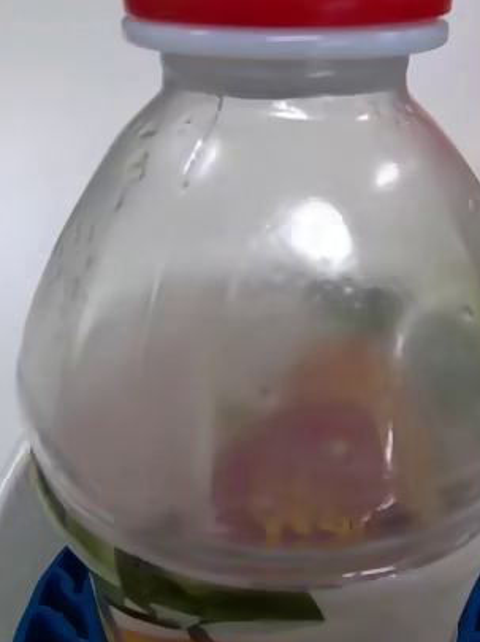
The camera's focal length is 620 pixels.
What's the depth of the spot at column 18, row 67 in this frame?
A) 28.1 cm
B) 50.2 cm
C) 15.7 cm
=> B
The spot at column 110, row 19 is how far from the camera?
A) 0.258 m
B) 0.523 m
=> B
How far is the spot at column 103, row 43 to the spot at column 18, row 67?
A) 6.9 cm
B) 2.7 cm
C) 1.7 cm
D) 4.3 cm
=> A
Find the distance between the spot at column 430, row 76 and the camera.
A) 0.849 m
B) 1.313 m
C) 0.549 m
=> C
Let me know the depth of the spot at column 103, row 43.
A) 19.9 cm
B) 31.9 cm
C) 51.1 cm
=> C
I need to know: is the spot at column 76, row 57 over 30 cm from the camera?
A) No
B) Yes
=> B
